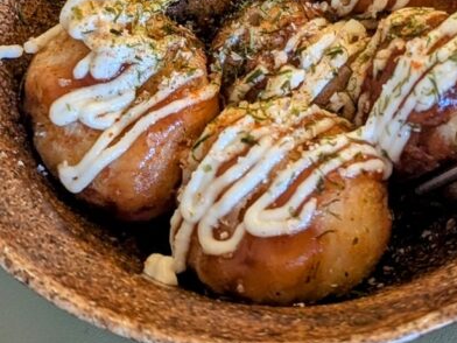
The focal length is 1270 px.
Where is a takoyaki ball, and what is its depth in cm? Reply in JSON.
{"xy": [120, 113], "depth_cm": 22.7}
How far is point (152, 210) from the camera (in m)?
0.229
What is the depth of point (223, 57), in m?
0.241
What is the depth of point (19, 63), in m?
0.240
